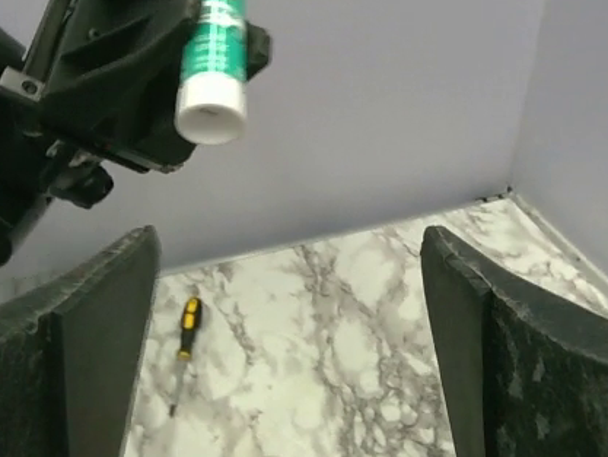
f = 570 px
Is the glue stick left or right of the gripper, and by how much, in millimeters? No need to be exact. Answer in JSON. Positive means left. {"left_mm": 22}
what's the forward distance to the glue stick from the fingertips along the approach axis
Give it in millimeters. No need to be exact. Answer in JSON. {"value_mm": 46}
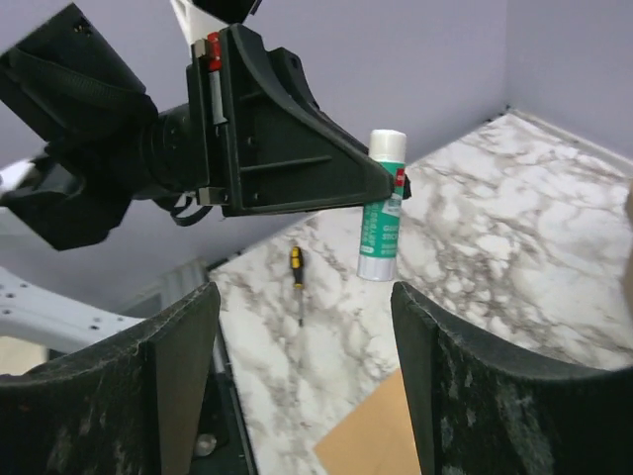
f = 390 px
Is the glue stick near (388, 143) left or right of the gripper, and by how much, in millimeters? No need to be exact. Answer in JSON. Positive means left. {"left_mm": -39}
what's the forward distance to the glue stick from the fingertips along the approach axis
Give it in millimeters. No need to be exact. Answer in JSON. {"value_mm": 73}
